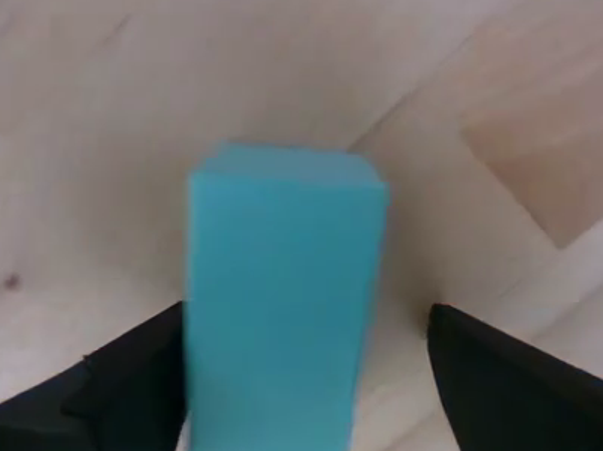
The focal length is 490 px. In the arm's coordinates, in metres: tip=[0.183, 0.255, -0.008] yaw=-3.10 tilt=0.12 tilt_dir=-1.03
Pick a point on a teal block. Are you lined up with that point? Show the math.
Teal block: pixel (281, 319)
Spot straight below the gripper: (315, 325)
Gap right in the image ≈ -0.006 m
Gap up in the image ≈ 0.013 m
Image right, in the arm's axes = (cos(yaw), sin(yaw)) = (cos(-3.10), sin(-3.10)) = (-0.999, -0.042)
Image up, in the arm's axes = (-sin(yaw), cos(yaw)) = (0.042, -0.999)
Move = gap right × image right + gap up × image up = -0.006 × (-0.999, -0.042) + 0.013 × (0.042, -0.999) = (0.007, -0.013) m
Goal = tip + move = (0.183, 0.255) + (0.007, -0.013) = (0.190, 0.242) m
Length of the move = √(0.007² + (-0.013)²) = 0.015 m
Lined up (within 0.02 m)? 0.015 < 0.02, so yes
